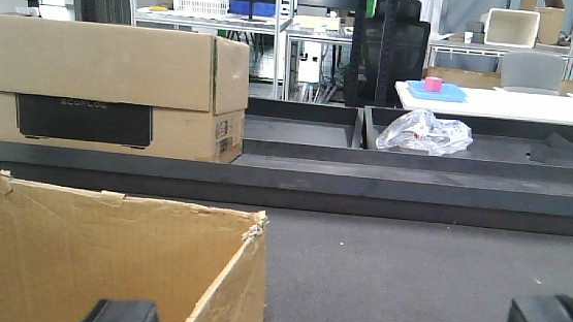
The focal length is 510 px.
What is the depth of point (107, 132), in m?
0.934
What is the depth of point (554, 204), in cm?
90.8
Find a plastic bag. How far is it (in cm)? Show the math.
Position in the image: (416, 130)
Edges: (388, 127), (471, 137)
Span in the image = sqrt((471 - 388)^2 + (137 - 127)^2) = 84 px
Physical span: about 26.8 cm
Distance = focal length * physical span / span in the image = 510 * 26.8 / 84 = 162.7 cm
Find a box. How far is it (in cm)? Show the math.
Position in the image: (86, 86)
Edges: (114, 151), (126, 26)
Span in the image = sqrt((126 - 114)^2 + (151 - 26)^2) = 126 px
Physical span: about 22.6 cm
Distance = focal length * physical span / span in the image = 510 * 22.6 / 126 = 91.5 cm
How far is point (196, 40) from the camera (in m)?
0.869
